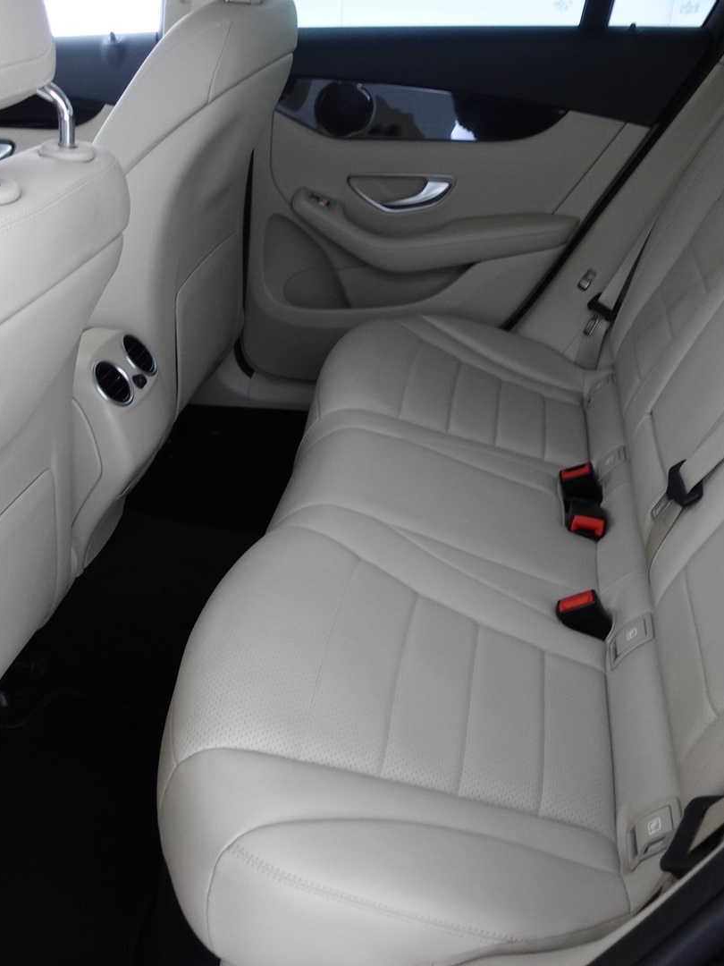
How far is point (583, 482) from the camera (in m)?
1.433
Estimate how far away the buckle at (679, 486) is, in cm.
119.5
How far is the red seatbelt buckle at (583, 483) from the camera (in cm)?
144.7
